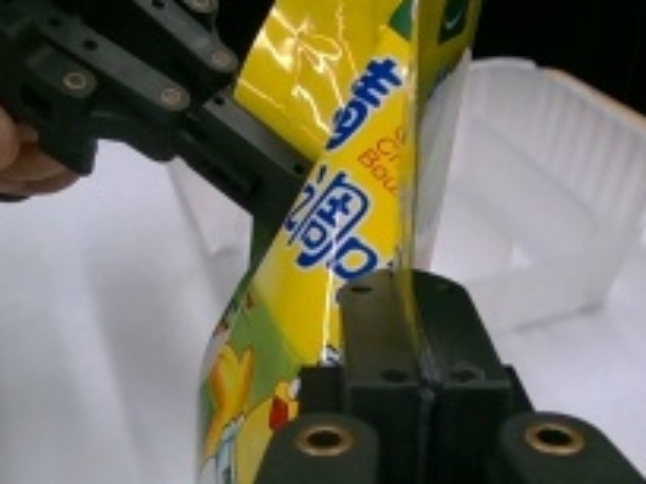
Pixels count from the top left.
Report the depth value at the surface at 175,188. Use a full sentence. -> The camera's distance to the surface at 175,188 comes out to 18.6 in.
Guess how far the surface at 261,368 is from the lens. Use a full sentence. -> From the lens, the surface at 261,368 is about 5.6 in away.
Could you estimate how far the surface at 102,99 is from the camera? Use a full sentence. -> As far as I can tell, the surface at 102,99 is 6.7 in from the camera.
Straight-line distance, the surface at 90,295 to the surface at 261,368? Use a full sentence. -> Taking depth into account, the surface at 90,295 and the surface at 261,368 are 10.6 in apart.
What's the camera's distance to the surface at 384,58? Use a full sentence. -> The camera is separated from the surface at 384,58 by 5.3 in.
